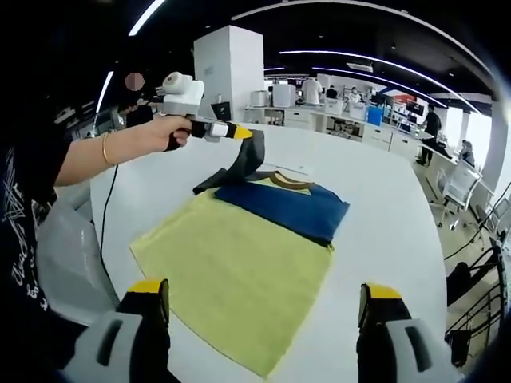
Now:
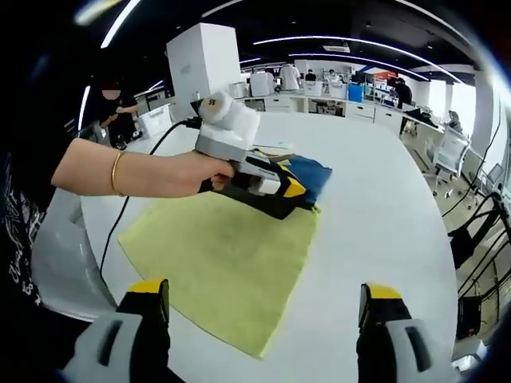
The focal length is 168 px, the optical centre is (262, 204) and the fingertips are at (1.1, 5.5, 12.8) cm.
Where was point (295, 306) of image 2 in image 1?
[303, 337]
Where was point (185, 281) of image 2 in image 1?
[199, 299]
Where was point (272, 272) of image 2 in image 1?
[284, 303]
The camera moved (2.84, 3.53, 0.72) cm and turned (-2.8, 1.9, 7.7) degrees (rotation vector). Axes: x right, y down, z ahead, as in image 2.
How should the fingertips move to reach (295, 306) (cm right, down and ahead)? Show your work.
In image 1: (303, 337)
Lens distortion: too large to triangulate
Depth by eye ≈ 16.6 cm
Right of the camera ≈ 3.9 cm
Down from the camera ≈ 11.8 cm
Offset = (right, down, depth) − fingertips = (3.9, 11.8, 16.6) − (1.1, 5.5, 12.8) = (2.8, 6.3, 3.8) cm
Would the fingertips close on that exact spot? no
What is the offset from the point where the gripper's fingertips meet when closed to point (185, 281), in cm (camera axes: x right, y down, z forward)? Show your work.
In image 1: (199, 299)
Lens distortion: too large to triangulate
Depth by eye ≈ 20.1 cm
Right of the camera ≈ -10.7 cm
Down from the camera ≈ 10.7 cm
Offset = (right, down, depth) − fingertips = (-10.7, 10.7, 20.1) − (1.1, 5.5, 12.8) = (-11.8, 5.2, 7.3) cm
Would the fingertips close on that exact spot? no
